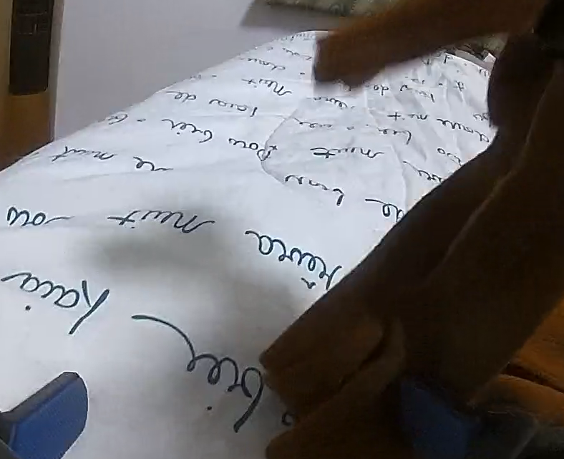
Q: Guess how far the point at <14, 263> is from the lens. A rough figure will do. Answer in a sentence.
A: It's roughly 18 centimeters from the lens.
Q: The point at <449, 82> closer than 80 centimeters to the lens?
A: Yes.
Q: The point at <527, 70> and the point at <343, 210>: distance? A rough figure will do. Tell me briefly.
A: Just about 15 centimeters.
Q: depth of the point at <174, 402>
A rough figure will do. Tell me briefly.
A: Roughly 16 centimeters from the viewpoint.
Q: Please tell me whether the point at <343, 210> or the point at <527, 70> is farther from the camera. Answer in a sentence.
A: That's the point at <343, 210>.
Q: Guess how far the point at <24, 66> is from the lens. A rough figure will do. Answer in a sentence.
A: Its depth is about 72 centimeters.
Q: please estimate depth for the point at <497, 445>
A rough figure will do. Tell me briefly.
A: 8 centimeters or so.
